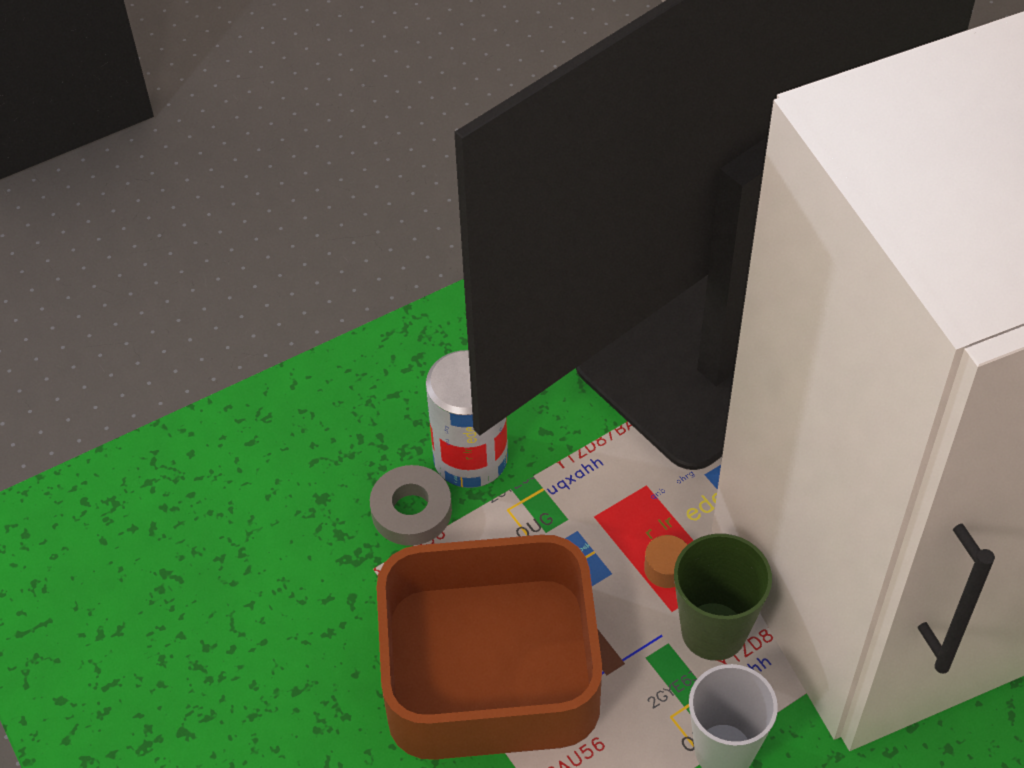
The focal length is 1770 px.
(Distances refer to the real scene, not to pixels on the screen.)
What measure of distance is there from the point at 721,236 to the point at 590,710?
39.8cm

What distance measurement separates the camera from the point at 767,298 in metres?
1.221

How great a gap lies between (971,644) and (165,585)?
0.664 meters

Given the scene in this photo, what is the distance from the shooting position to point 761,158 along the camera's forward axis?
1.397m

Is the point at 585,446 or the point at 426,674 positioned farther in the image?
the point at 585,446

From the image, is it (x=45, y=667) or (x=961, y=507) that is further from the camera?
(x=45, y=667)

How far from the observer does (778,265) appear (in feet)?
3.881

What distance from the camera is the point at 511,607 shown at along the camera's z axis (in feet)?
4.858

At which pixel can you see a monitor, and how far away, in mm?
[645, 204], 1351 mm

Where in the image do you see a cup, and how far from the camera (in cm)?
[720,590], 146.4 cm

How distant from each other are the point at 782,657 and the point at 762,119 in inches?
17.26

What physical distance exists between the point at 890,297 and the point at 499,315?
14.01 inches

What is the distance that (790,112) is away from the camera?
1092 mm

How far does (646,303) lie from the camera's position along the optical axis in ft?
4.789

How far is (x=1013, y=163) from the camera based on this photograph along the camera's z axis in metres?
1.065

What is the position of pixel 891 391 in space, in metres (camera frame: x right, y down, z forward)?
(0.233, 0.005, 1.083)

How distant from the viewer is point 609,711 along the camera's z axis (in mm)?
1427

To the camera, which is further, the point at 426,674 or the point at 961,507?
the point at 426,674

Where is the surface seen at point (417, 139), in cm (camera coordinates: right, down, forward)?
(-14.1, -36.5, 263.3)
